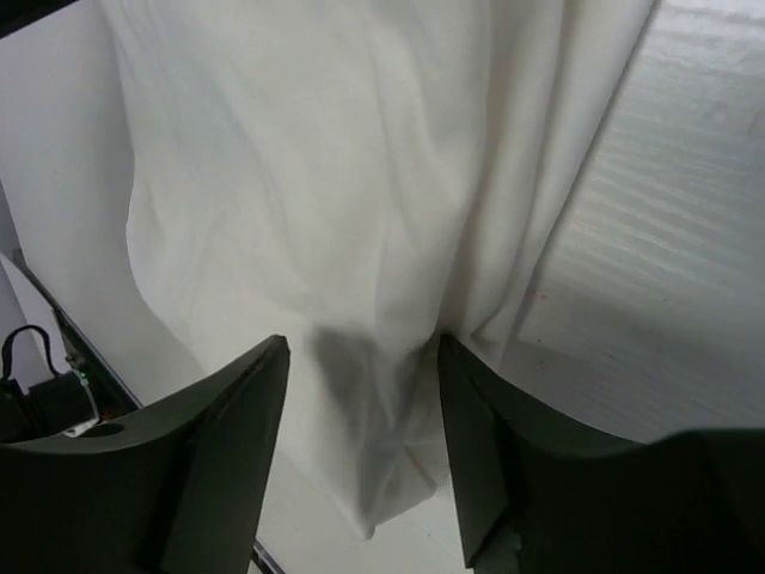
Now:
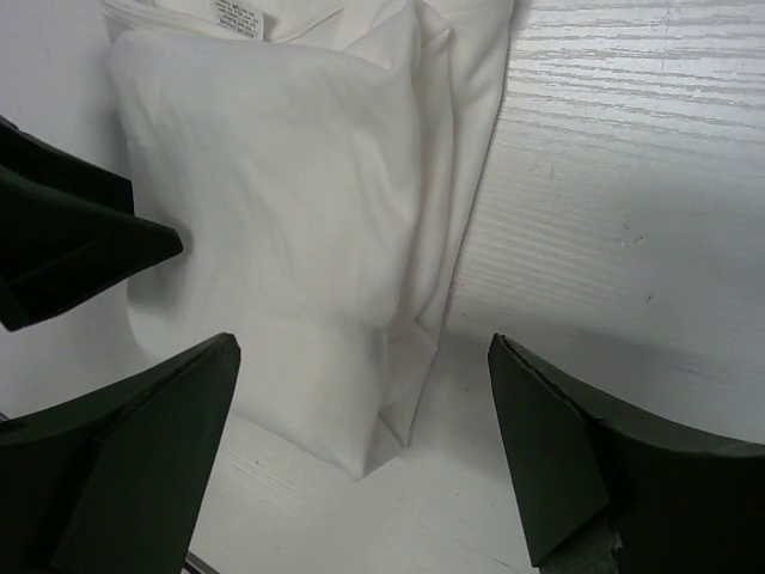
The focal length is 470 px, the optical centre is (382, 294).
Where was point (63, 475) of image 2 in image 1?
on the gripper
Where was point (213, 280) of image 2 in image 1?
[210, 236]
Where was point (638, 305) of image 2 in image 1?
out of view
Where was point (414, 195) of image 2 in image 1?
[471, 154]
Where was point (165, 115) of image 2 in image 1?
[139, 0]
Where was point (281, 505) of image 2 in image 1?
[298, 490]
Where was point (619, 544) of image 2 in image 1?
on the gripper
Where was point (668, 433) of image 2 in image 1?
on the gripper
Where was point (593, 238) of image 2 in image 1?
out of view
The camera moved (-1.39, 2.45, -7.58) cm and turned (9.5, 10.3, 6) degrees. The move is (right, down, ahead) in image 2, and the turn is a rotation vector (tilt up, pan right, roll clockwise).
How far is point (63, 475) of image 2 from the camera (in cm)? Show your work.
Same point in image 1: it moves with the camera, so can't triangulate
Depth by eye ≈ 6.9 cm
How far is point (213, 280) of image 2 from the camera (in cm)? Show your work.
Same point in image 1: (210, 236)
Lens distortion: small
With the camera's turn undone = (210, 236) rotated by (-9.5, -10.3, -6) degrees = (106, 337)
Parallax in x = 106 - 213 = -107 px
Pixels from centre = 106 - 382 = -276 px
Depth = (focal length * move right - pixels from centre * move ahead) / parallax = (470 * (-1.39) - (-276) * (-7.58)) / (-107) = (-653.3 - 2092.08) / (-107) = -2745.38 / (-107) = 25.7 cm
